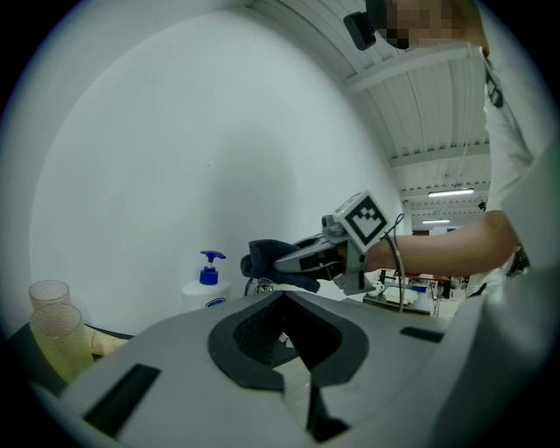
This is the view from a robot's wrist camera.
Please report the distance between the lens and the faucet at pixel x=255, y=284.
24 centimeters

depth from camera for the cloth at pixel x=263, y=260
19 centimeters

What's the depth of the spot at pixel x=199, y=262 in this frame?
24 centimeters

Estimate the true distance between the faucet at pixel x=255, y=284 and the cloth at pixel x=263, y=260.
8 centimeters

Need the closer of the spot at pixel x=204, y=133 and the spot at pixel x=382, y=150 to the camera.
the spot at pixel x=204, y=133

